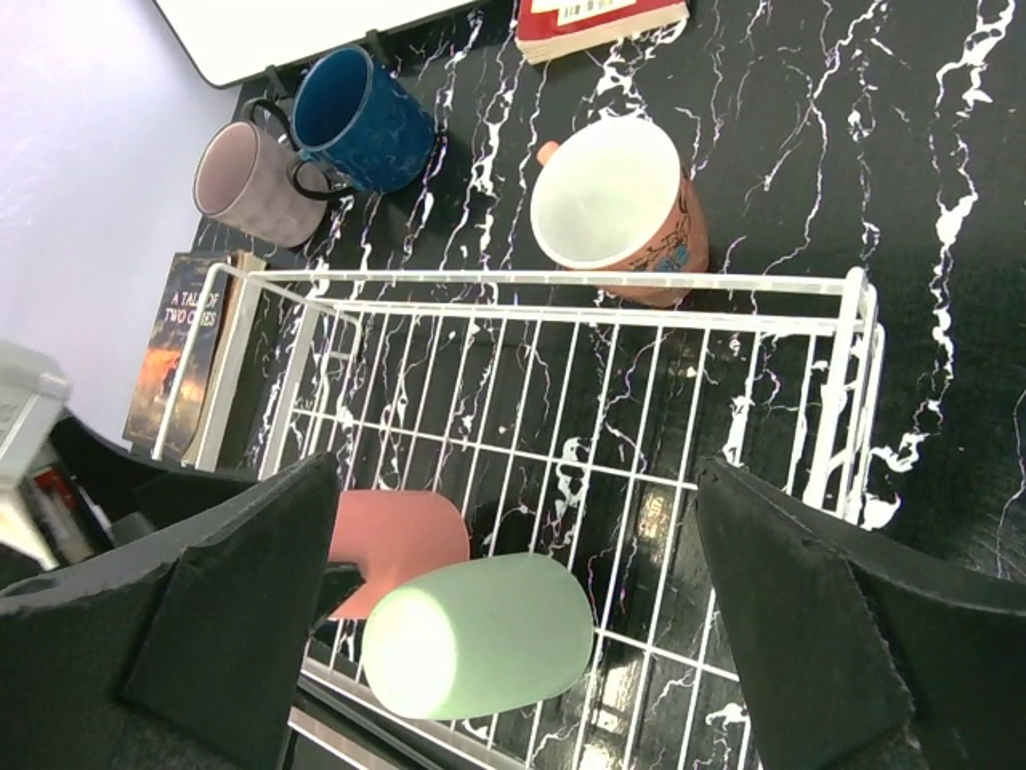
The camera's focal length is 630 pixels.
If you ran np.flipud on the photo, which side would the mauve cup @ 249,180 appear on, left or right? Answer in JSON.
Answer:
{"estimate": "left"}
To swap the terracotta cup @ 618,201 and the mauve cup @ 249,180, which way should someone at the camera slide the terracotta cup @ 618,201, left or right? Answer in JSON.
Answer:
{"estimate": "left"}
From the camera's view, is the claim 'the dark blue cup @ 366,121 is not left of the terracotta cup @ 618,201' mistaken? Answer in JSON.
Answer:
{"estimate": "yes"}
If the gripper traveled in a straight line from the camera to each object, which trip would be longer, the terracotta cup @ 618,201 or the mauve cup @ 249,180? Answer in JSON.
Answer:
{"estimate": "the mauve cup"}
